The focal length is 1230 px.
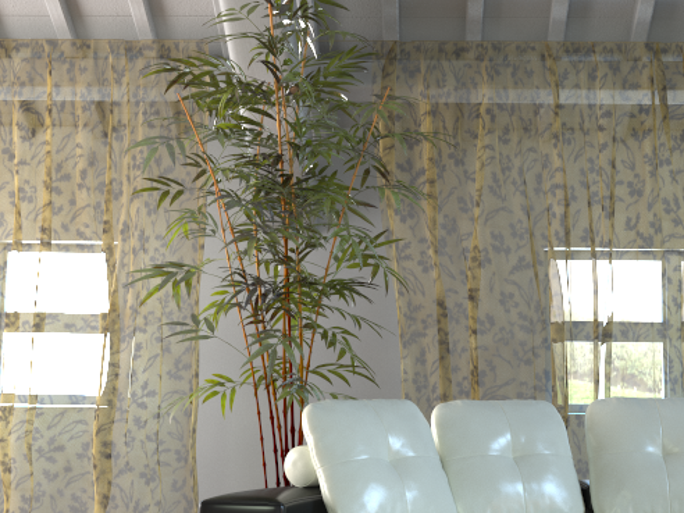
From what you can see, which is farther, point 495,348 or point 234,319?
point 495,348

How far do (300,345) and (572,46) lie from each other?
7.93 m

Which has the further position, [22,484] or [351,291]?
[22,484]

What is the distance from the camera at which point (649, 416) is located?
4.15 m

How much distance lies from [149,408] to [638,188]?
556 cm

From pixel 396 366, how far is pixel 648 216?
5.49 meters

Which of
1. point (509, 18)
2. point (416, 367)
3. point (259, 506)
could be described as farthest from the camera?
point (416, 367)

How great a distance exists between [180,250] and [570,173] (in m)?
4.40

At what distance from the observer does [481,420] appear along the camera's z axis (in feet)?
13.4

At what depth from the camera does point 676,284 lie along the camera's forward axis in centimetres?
1163

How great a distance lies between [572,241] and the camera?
11938mm

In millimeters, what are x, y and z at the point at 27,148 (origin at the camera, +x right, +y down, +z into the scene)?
(-3579, -1240, 14143)

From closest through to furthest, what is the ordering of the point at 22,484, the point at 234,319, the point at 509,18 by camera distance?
the point at 509,18, the point at 234,319, the point at 22,484

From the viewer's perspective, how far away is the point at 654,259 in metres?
11.6

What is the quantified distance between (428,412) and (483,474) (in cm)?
817

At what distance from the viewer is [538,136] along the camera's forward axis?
12.3 meters

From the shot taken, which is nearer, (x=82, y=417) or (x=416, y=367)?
(x=416, y=367)

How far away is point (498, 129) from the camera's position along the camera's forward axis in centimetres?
1236

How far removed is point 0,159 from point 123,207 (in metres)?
2.41

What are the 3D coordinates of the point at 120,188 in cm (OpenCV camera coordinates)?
(-247, -76, 1383)

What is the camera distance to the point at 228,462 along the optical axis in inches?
274

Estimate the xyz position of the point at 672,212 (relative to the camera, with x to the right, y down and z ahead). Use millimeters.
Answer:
(3139, -422, 11598)

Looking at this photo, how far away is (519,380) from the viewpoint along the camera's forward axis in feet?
38.7
